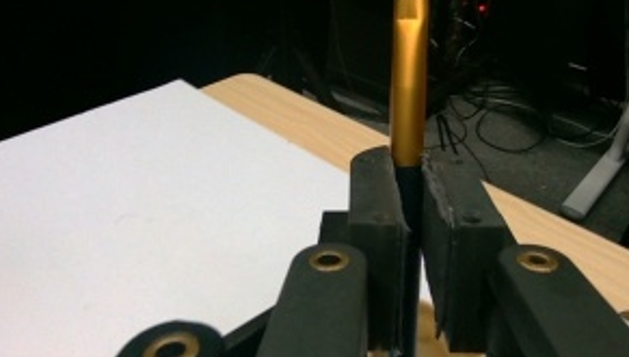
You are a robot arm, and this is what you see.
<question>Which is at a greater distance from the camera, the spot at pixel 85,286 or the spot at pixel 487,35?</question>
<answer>the spot at pixel 487,35</answer>
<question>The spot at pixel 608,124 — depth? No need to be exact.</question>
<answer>1776 millimeters</answer>
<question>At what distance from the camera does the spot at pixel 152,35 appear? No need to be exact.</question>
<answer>1307 millimeters</answer>
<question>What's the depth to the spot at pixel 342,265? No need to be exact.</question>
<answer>67 millimeters</answer>
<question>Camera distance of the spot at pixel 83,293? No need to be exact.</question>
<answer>346 millimeters</answer>
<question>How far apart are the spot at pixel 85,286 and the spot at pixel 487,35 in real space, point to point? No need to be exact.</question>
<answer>1995 millimeters</answer>
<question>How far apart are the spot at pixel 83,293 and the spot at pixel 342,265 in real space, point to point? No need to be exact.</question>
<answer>329 millimeters</answer>
